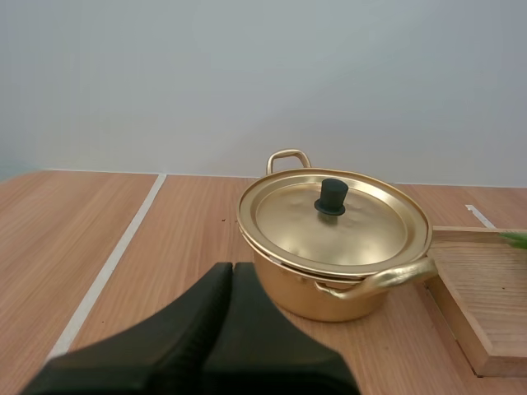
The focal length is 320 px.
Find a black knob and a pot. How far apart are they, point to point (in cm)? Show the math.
Black knob: at (333, 191), depth ≈ 27.0 cm
Pot: at (338, 238), depth ≈ 25.4 cm
Gap across the image ≈ 3.7 cm
Depth gap = 27.0 - 25.4 = 1.6 cm
Distance = √(gap across the image² + depth gap²) = √(3.7² + 1.6²) = 4.0 cm
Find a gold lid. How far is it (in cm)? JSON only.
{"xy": [383, 230], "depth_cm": 26.7}
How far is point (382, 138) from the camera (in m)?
0.465
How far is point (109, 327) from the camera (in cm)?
25.6
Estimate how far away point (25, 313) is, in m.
0.263
